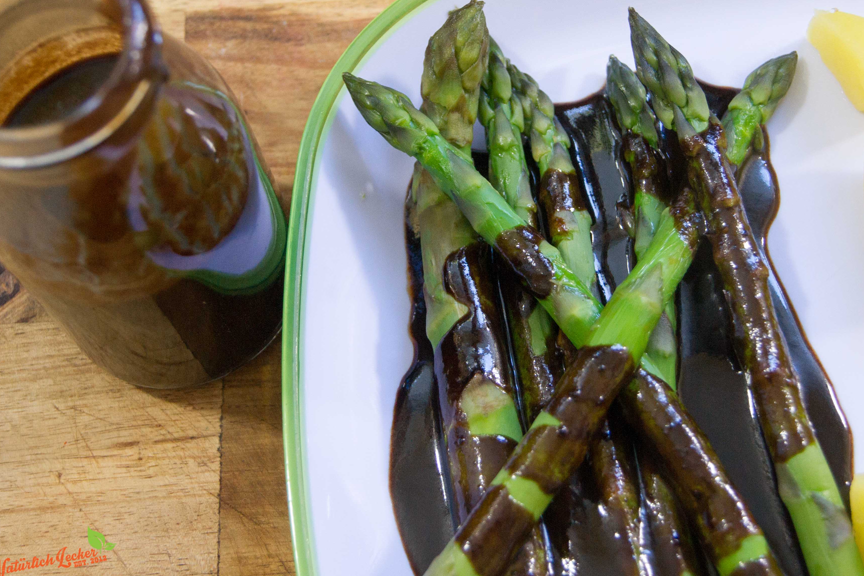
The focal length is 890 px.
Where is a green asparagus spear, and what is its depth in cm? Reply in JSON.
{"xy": [520, 197], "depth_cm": 24.1}
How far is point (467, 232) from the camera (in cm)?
23.5
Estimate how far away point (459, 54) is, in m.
0.242
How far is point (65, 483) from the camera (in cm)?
22.6
